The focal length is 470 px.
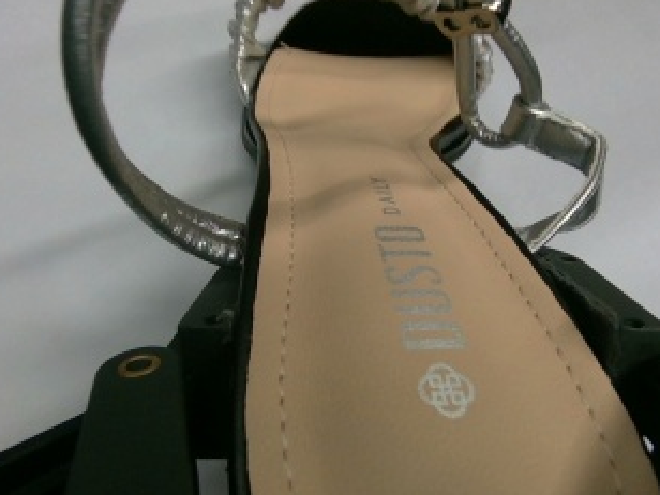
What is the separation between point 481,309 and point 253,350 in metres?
0.037

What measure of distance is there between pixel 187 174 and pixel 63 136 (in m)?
0.048

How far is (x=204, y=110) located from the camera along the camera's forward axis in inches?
7.47

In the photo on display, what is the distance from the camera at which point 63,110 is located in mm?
182

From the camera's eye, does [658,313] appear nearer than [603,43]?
Yes

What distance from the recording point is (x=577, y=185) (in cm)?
19.0

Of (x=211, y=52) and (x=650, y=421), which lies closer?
(x=650, y=421)

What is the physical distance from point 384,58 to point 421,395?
0.158 meters

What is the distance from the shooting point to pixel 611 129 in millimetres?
207

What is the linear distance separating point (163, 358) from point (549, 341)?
0.193ft

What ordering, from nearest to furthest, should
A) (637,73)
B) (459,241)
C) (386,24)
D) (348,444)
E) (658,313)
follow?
(348,444) → (459,241) → (658,313) → (386,24) → (637,73)

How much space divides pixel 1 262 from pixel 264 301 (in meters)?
0.118

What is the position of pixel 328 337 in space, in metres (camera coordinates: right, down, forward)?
(0.000, 0.014, 0.071)

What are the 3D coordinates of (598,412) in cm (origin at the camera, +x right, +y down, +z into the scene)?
(3.7, 2.3, 6.2)

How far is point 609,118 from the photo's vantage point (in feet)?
0.690

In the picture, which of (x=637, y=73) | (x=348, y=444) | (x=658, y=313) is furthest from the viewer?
(x=637, y=73)

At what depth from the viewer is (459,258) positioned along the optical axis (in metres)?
0.086

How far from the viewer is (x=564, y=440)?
5.9 centimetres

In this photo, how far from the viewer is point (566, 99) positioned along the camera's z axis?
21.4cm

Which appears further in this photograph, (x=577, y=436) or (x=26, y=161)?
(x=26, y=161)

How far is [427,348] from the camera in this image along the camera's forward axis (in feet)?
0.227

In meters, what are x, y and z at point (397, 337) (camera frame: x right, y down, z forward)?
(0.010, 0.014, 0.071)
